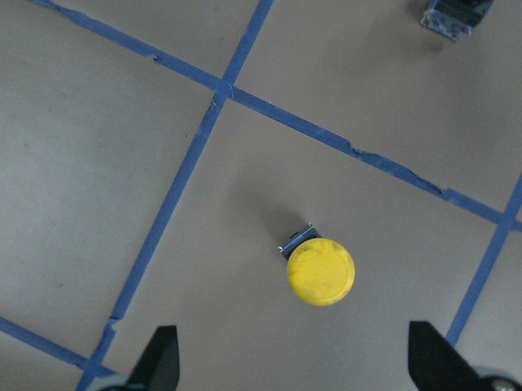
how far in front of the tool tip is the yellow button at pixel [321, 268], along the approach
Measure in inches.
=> 2.1 in
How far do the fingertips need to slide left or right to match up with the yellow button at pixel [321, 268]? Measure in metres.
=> 0.021 m to the right
